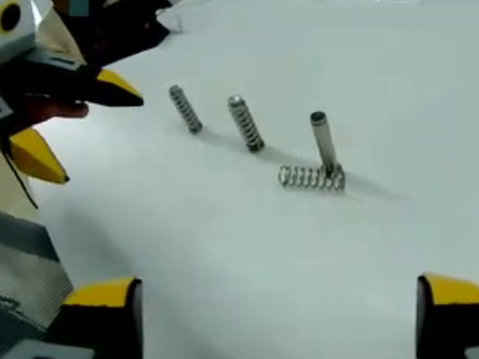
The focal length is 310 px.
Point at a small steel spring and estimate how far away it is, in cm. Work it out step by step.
Position in the image: (293, 176)
Edge pixels: (278, 178), (345, 178)
Size in the image = 345 − 278 = 67 px
Actual size ≈ 5.4 cm
Distance = focal length × actual size / size in the image = 310 × 5.4 / 67 = 25.0 cm
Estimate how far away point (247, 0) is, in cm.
65.4
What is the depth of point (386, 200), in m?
0.211
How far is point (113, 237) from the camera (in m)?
0.255
